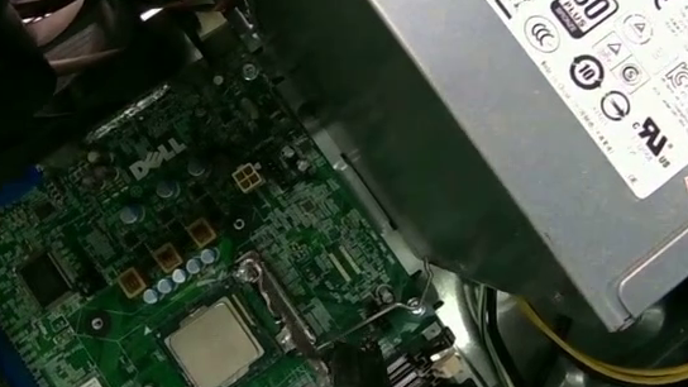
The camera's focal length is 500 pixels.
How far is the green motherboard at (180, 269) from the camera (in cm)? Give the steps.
Physical size: about 15.9 cm
Opposite edges: (35, 377), (327, 161)
Size in the image = sqrt((327 - 35)^2 + (377 - 161)^2) = 363 px
Depth = focal length * physical size / size in the image = 500 * 15.9 / 363 = 21.9 cm
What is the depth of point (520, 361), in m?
0.237
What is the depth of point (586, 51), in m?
0.095
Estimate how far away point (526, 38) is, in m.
0.095
